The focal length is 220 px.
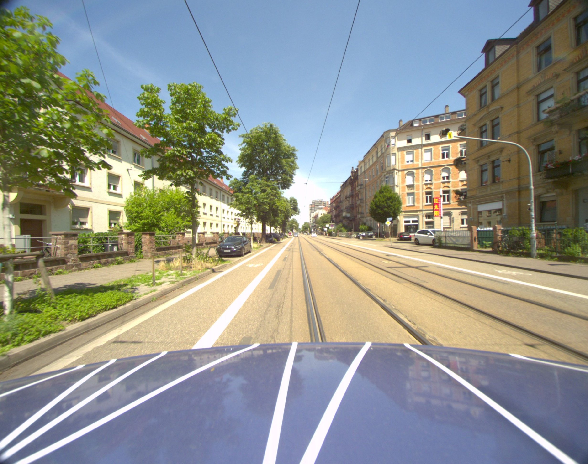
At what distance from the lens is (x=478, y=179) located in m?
20.5

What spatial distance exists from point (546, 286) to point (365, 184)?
51145 millimetres

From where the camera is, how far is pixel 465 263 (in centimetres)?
1158

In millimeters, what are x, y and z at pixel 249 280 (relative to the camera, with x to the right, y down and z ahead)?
(-1578, 1759, 7843)

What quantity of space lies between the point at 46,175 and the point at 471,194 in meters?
28.1

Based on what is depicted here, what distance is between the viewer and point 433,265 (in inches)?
431

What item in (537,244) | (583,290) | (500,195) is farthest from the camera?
(500,195)

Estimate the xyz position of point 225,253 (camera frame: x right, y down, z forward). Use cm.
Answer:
(-447, 140, 1430)

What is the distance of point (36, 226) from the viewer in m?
12.6

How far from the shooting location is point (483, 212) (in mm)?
20000

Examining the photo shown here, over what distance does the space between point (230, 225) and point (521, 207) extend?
4376 centimetres

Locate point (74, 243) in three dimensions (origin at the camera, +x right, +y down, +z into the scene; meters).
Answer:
(-8.52, 0.44, 8.50)

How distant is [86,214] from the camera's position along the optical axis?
50.6ft

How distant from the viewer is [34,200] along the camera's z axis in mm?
12288

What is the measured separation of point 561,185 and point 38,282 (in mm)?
23427

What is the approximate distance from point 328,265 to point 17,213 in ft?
54.5

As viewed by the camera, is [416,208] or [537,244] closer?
[537,244]

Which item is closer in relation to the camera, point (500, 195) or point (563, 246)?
point (563, 246)

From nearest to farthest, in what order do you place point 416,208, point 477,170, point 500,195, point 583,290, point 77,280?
point 583,290, point 77,280, point 500,195, point 477,170, point 416,208

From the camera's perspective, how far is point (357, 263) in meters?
12.0

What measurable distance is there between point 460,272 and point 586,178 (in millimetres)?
10856

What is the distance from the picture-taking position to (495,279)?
782cm

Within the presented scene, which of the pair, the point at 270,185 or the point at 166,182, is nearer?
the point at 166,182
